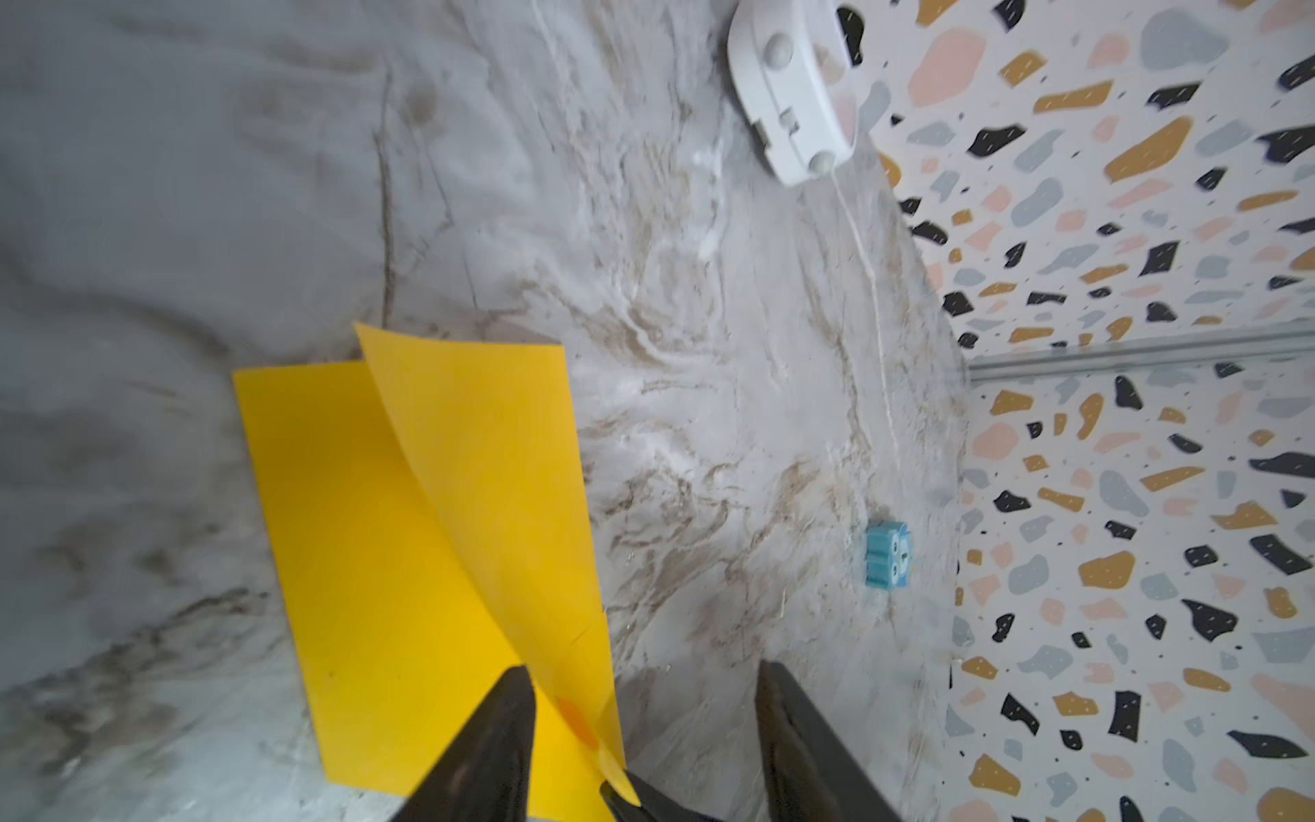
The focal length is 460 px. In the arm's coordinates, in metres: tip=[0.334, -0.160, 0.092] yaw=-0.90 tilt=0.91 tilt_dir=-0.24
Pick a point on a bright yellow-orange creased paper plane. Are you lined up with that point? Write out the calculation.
Bright yellow-orange creased paper plane: at (394, 626)
Going straight down, the gripper lands at: (484, 618)
Error right in the picture ≈ -0.022 m
Error up in the picture ≈ 0.001 m
Picture right, in the arm's axes = (cos(yaw), sin(yaw)) = (cos(-0.90), sin(-0.90)) = (0.622, -0.783)
Picture up, in the arm's axes = (-sin(yaw), cos(yaw)) = (0.783, 0.622)
Move = error right · picture right + error up · picture up = -0.022 · (0.622, -0.783) + 0.001 · (0.783, 0.622) = (-0.013, 0.018) m
Goal = tip + move = (0.334, -0.160) + (-0.013, 0.018) = (0.321, -0.142) m
Distance to move = √((-0.013)² + 0.018²) = 0.022 m
Lined up (within 0.02 m)? 0.022 ≥ 0.02, so no
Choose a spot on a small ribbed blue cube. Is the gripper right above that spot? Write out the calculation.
Small ribbed blue cube: at (887, 538)
Going straight down, the gripper lands at: (484, 618)
Error right in the picture ≈ 0.361 m
Error up in the picture ≈ -0.021 m (as if seen from straight overhead; perspective puts the point's pixel above the landing spot)
Picture right, in the arm's axes = (cos(yaw), sin(yaw)) = (cos(-0.90), sin(-0.90)) = (0.622, -0.783)
Picture up, in the arm's axes = (-sin(yaw), cos(yaw)) = (0.783, 0.622)
Move = error right · picture right + error up · picture up = 0.361 · (0.622, -0.783) + (-0.021) · (0.783, 0.622) = (0.208, -0.296) m
Goal = tip + move = (0.334, -0.160) + (0.208, -0.296) = (0.542, -0.456) m
Distance to move = √(0.208² + (-0.296)²) = 0.362 m
Lined up (within 0.02 m)? 0.362 ≥ 0.02, so no
